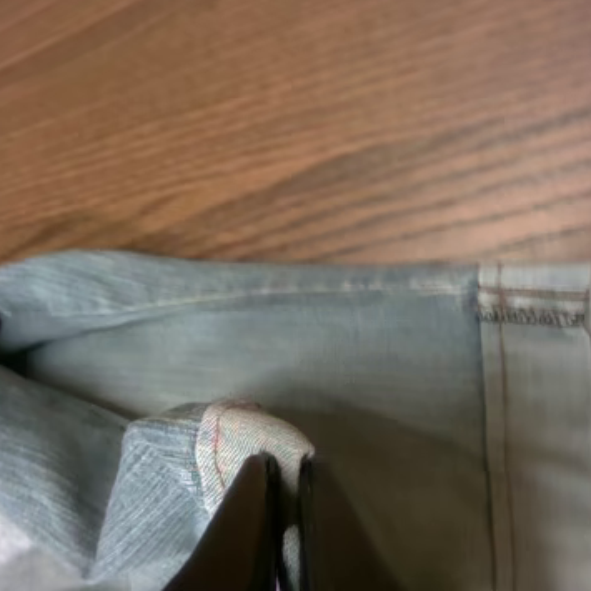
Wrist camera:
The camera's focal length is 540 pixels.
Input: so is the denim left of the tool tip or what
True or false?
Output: True.
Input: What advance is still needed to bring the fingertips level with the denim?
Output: Around 109 mm.
